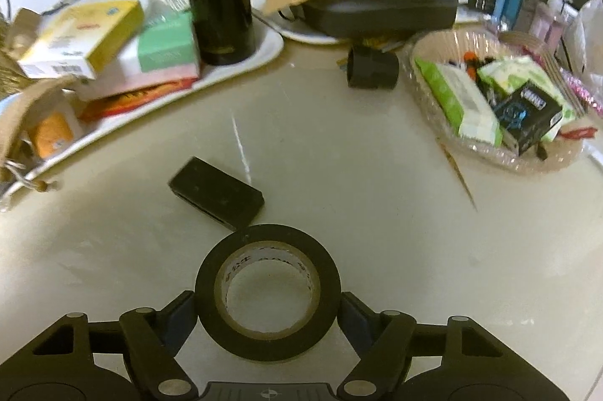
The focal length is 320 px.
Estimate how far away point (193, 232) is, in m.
0.224
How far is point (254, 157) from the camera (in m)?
0.254
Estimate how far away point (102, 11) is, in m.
0.239
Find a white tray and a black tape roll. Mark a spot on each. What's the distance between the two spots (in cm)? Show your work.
White tray: at (268, 43), depth ≈ 31.8 cm
Black tape roll: at (262, 242), depth ≈ 15.1 cm
Offset in the image plane ≈ 21.4 cm
Depth offset = 31.8 - 15.1 = 16.7 cm
Distance = √(offset in the image plane² + depth offset²) = √(21.4² + 16.7²) = 27.1 cm
